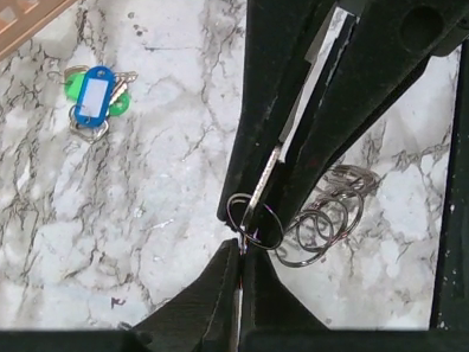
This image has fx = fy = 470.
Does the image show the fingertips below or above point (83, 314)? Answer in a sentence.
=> The fingertips appear above point (83, 314) in the image.
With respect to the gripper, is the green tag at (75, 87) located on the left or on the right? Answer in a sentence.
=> In this image, the green tag at (75, 87) sits on the gripper's left.
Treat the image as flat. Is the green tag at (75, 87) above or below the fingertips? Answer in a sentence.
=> In the image, the green tag at (75, 87) is above the fingertips.
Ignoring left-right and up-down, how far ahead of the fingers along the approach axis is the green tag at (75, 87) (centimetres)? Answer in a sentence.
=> Measured along the approach axis, the fingertips are short of the green tag at (75, 87) by 19.8 cm.
